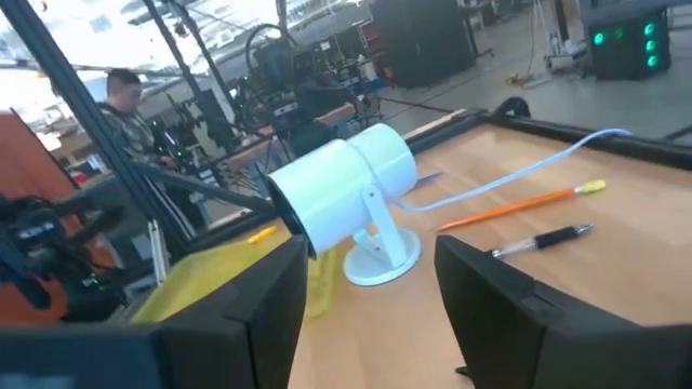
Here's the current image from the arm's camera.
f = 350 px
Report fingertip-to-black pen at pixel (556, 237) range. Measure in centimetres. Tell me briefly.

About 30.8 centimeters straight-line.

